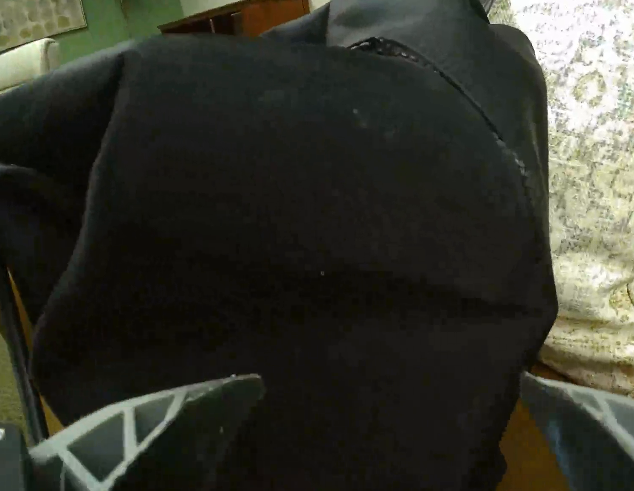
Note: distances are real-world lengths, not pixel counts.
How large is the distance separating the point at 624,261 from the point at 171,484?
286 mm

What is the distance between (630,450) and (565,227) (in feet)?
0.717

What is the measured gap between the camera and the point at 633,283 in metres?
0.257

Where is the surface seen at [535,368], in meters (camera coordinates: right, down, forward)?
(0.174, 0.099, 0.303)

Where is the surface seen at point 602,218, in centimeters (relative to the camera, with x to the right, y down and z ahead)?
(17.9, -1.9, 23.3)

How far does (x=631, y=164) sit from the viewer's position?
21.9cm

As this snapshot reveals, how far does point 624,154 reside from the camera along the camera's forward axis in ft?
0.717

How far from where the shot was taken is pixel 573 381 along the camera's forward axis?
0.286m

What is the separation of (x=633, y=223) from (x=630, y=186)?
0.024m

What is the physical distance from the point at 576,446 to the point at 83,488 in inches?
3.77

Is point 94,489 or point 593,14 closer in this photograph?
point 94,489

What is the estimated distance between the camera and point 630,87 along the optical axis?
0.210 metres

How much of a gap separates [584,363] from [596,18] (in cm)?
23.6

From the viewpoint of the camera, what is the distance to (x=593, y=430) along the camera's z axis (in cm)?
7.2

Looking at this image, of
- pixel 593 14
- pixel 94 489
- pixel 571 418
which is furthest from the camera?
pixel 593 14

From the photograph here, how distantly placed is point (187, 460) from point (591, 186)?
0.259 meters

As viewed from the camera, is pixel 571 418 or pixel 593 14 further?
pixel 593 14

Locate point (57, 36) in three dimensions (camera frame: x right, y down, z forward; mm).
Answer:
(-2280, -1810, 3493)

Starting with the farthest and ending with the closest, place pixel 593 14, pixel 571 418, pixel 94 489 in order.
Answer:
pixel 593 14 → pixel 571 418 → pixel 94 489

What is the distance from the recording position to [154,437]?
0.246ft

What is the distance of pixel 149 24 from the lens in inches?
151.72

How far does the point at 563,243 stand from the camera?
0.248 m
